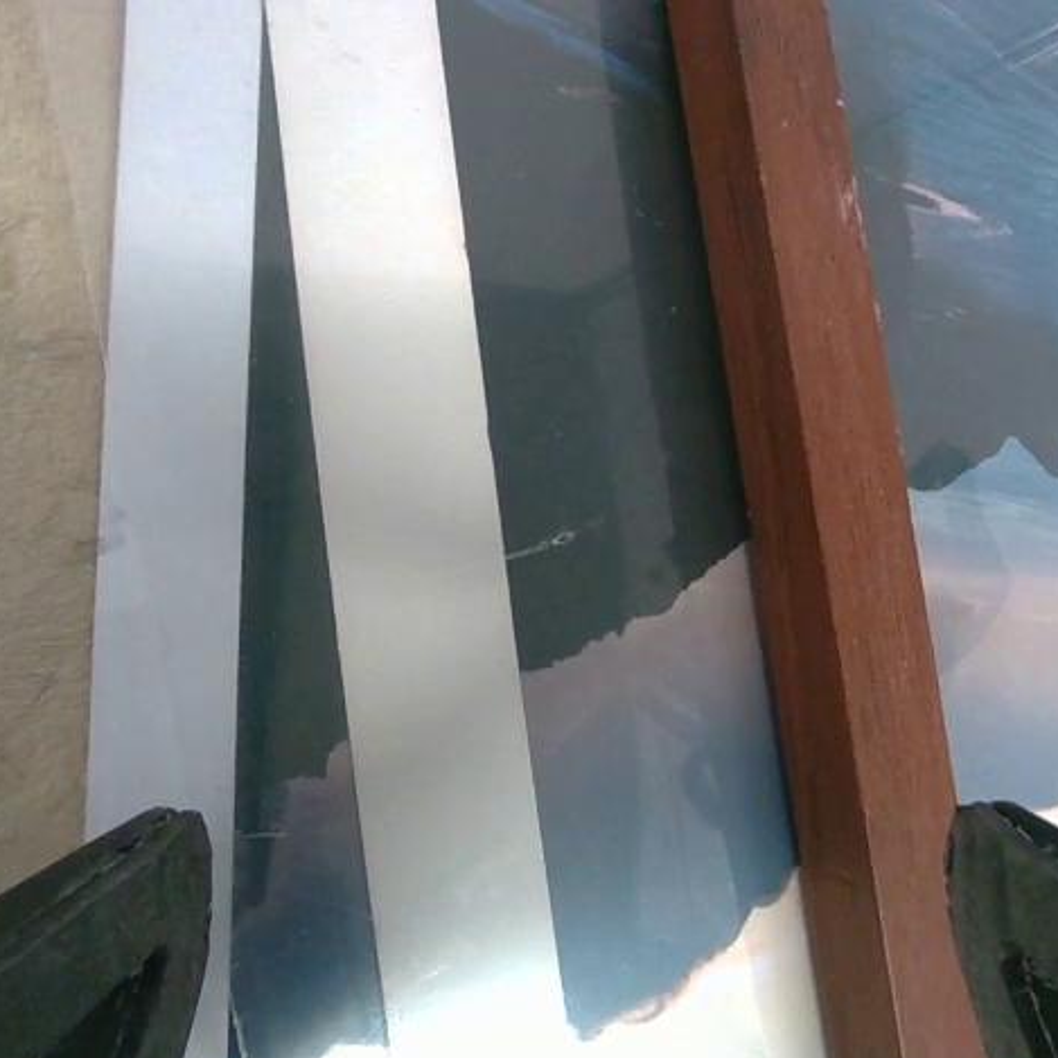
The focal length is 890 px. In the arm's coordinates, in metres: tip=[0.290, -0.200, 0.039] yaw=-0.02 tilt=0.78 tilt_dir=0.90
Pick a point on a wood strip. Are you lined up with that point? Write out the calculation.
Wood strip: at (842, 598)
Where the gripper would land if it went straight down: (474, 822)
Offset right in the picture ≈ 0.053 m
Offset up in the picture ≈ 0.030 m
Picture right, in the arm's axes = (cos(yaw), sin(yaw)) = (cos(-0.02), sin(-0.02)) = (1.000, -0.020)
Picture up, in the arm's axes = (-sin(yaw), cos(yaw)) = (0.020, 1.000)
Move = offset right × picture right + offset up × picture up = 0.053 × (1.000, -0.020) + 0.030 × (0.020, 1.000) = (0.054, 0.029) m
Target = tip + move = (0.290, -0.200) + (0.054, 0.029) = (0.344, -0.171) m
Length of the move = √(0.054² + 0.029²) = 0.061 m
Lined up (within 0.02 m)? 0.061 ≥ 0.02, so no
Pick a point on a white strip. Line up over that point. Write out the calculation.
White strip: at (165, 648)
Where the gripper would land if it went straight down: (474, 822)
Offset right in the picture ≈ -0.039 m
Offset up in the picture ≈ 0.022 m
Picture right, in the arm's axes = (cos(yaw), sin(yaw)) = (cos(-0.02), sin(-0.02)) = (1.000, -0.020)
Picture up, in the arm's axes = (-sin(yaw), cos(yaw)) = (0.020, 1.000)
Move = offset right × picture right + offset up × picture up = -0.039 × (1.000, -0.020) + 0.022 × (0.020, 1.000) = (-0.039, 0.023) m
Target = tip + move = (0.290, -0.200) + (-0.039, 0.023) = (0.251, -0.177) m
Length of the move = √((-0.039)² + 0.023²) = 0.045 m
Lined up to begin with (within 0.02 m)? 0.045 ≥ 0.02, so no
